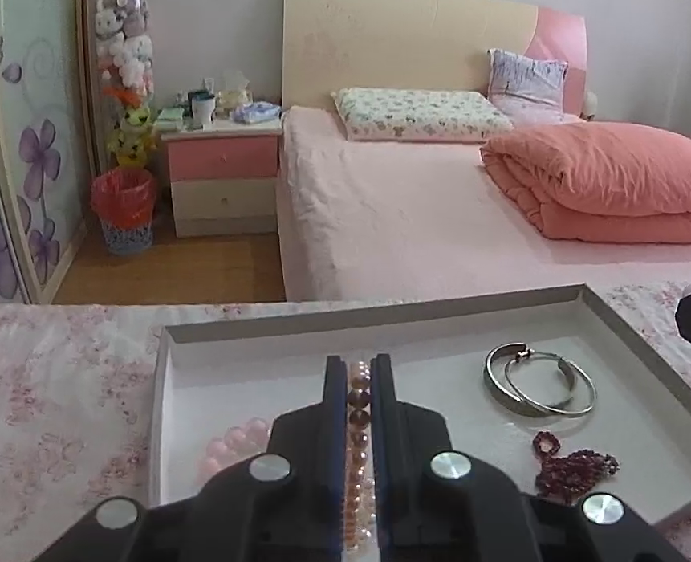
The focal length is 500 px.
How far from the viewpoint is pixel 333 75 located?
197.2cm

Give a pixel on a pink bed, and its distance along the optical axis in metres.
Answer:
(441, 201), 1.323 metres

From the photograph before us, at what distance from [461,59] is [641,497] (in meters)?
2.14

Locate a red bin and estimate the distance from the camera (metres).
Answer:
(123, 209), 1.720 metres

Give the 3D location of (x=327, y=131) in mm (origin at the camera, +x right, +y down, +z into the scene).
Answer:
(-70, -556, 1779)

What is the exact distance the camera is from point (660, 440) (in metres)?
0.27

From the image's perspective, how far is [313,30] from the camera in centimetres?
186.4

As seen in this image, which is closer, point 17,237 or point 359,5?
point 17,237

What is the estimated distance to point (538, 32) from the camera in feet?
6.56

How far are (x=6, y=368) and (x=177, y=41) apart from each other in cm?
195.0

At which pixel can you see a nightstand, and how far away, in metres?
[224,169], 1.839 metres

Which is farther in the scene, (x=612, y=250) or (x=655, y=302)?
(x=612, y=250)

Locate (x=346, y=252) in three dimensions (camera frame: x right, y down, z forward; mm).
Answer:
(2, -62, 1082)

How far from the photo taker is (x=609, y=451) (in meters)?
0.27

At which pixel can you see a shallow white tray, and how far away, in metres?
[665,362], 0.288 metres

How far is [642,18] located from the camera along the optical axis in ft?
6.83

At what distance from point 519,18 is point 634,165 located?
1262mm

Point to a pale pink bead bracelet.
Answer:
(236,446)

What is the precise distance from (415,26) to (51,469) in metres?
2.13

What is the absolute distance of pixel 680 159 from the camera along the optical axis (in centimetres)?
113.0

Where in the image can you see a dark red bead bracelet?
(573, 466)

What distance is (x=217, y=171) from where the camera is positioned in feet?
6.03

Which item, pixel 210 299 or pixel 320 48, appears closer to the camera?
pixel 210 299
